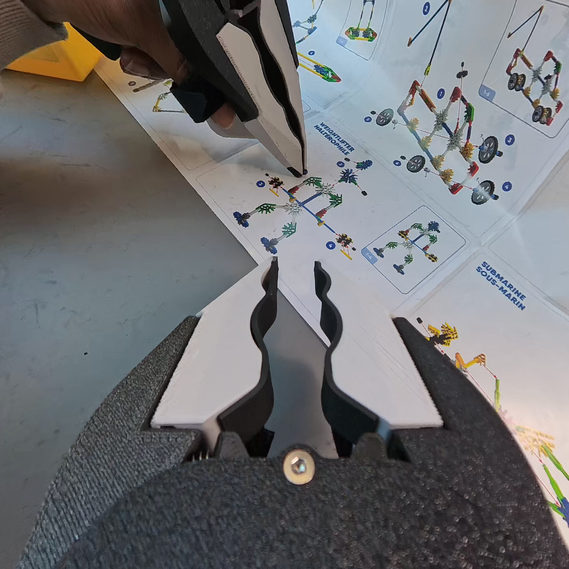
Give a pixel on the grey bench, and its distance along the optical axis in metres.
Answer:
(78, 283), 0.186 metres

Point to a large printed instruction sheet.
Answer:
(432, 283)

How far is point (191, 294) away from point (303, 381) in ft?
0.30

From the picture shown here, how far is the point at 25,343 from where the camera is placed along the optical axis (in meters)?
0.17

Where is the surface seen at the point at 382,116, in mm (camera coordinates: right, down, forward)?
(92, -154, 254)

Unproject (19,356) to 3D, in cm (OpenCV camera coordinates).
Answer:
(-15.1, 4.2, 16.6)

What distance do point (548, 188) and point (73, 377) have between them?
1.028 feet

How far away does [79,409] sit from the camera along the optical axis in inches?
6.06

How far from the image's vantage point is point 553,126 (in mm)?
157

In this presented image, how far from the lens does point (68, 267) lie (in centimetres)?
19.1

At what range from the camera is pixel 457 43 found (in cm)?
19.3

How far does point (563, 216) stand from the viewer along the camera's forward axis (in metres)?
0.17

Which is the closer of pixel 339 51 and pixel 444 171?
pixel 444 171

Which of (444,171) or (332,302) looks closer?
(332,302)

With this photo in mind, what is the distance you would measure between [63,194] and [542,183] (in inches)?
13.25

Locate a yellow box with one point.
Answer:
[56,60]

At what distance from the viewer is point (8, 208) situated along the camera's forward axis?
209 millimetres

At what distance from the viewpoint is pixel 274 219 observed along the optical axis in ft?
0.69

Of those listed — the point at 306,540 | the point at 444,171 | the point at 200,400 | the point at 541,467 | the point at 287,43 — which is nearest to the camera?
the point at 306,540

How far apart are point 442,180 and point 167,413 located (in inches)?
10.01

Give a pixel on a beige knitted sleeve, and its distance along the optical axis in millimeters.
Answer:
[3, 24], 164 millimeters
